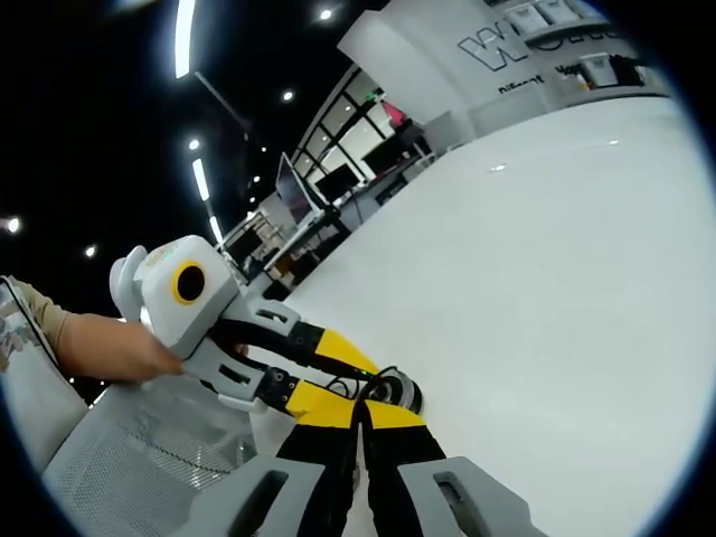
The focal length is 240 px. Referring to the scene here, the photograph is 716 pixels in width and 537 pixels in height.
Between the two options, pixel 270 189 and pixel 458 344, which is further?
pixel 270 189

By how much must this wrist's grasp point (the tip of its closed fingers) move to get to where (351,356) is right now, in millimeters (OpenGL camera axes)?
(-10, 15, -20)

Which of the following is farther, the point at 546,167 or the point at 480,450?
the point at 546,167

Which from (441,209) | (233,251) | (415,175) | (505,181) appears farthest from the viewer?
(233,251)

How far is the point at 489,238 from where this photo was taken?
224mm

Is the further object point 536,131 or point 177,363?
point 536,131

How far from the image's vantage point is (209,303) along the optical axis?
13.4 cm

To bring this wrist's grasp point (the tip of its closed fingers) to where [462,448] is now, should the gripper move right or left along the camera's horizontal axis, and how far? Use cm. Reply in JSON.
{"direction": "right", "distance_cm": 4.9}

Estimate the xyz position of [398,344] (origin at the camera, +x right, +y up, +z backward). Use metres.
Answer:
(0.032, -0.052, -0.197)

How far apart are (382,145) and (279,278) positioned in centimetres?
248.9

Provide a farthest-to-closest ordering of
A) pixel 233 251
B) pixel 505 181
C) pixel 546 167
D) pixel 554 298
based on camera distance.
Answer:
1. pixel 233 251
2. pixel 505 181
3. pixel 546 167
4. pixel 554 298

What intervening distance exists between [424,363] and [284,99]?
3.356 m

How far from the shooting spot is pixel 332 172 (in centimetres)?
244.4

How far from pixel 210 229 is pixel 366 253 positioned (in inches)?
178.33

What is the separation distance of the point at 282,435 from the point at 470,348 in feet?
0.610

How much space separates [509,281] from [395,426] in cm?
14.7

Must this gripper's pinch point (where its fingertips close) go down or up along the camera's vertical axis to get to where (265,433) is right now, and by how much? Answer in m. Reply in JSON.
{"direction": "down", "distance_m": 0.099}

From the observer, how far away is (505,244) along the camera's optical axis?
0.199m

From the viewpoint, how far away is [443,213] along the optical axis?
371mm

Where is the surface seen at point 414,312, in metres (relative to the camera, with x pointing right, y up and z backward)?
(0.050, -0.028, -0.216)

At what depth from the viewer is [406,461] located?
5.6cm

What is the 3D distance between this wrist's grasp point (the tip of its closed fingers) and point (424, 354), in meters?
0.062

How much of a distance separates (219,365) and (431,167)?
0.994m

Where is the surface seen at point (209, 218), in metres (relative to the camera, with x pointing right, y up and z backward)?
(-2.728, 1.164, -3.518)

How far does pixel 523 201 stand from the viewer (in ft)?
0.751

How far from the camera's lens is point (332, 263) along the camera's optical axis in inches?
23.00

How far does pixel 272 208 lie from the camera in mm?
4072
